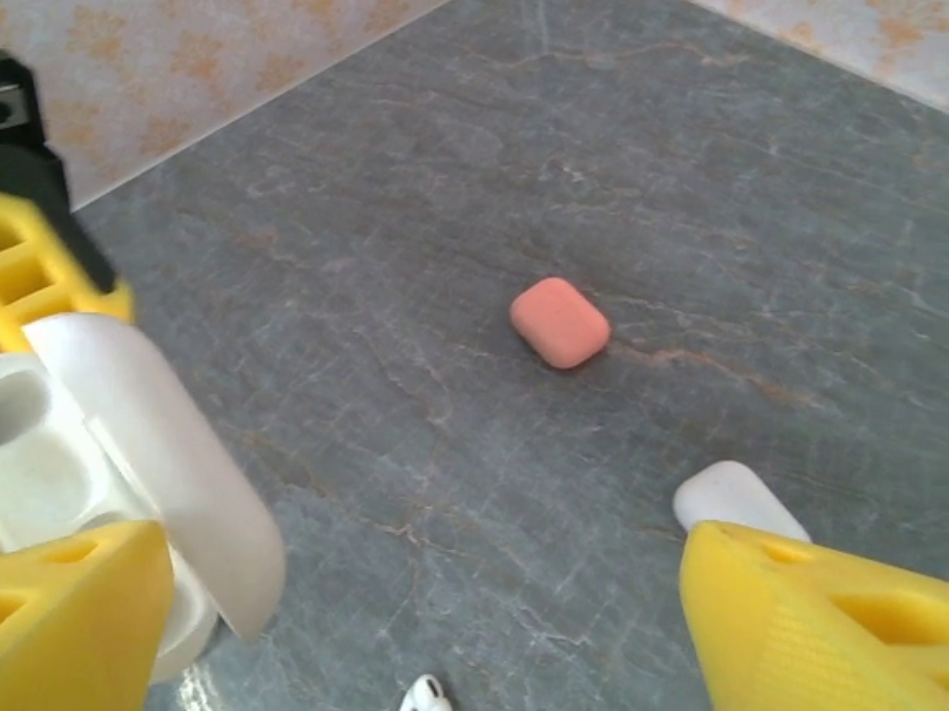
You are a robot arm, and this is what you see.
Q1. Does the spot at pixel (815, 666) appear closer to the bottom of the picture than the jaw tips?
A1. Yes.

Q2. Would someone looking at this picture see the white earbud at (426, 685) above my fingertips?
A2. No.

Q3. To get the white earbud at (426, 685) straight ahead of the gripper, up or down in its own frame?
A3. Down.

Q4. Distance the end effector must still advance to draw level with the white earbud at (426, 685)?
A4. 12.5 cm forward.

